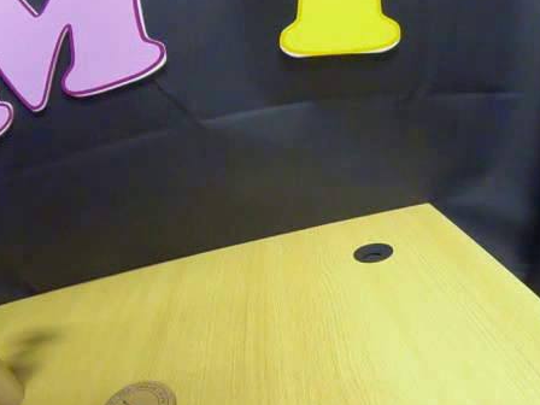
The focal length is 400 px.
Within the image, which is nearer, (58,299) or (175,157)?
(175,157)

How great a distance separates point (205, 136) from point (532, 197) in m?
0.54

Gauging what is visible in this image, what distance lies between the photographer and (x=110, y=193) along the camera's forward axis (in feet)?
1.92

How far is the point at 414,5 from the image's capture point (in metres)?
0.47

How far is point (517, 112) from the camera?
0.53 meters

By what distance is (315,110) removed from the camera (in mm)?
549

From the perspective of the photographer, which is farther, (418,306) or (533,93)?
(533,93)

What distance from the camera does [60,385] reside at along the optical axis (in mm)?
372

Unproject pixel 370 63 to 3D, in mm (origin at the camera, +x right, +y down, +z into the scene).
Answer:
(128, -230, 513)

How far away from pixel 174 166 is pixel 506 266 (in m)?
0.60

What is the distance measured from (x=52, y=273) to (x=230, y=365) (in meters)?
0.49

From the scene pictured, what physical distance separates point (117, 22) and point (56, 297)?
531 mm

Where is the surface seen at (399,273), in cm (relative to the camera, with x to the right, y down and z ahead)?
(15.6, 9.6, 44.4)

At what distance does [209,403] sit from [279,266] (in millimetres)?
264

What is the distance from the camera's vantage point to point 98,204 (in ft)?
1.95

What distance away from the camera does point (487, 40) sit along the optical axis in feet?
1.59

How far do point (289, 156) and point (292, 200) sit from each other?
84mm

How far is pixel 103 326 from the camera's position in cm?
49.7

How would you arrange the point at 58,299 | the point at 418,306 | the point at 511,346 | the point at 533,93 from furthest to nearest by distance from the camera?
the point at 58,299, the point at 533,93, the point at 418,306, the point at 511,346

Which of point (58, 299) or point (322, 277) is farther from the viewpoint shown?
point (58, 299)

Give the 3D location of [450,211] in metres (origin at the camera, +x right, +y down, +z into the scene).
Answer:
(0.312, 0.012, 0.629)

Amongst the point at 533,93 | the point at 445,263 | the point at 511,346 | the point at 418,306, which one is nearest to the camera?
the point at 511,346

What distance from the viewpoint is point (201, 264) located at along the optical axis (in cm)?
61.4
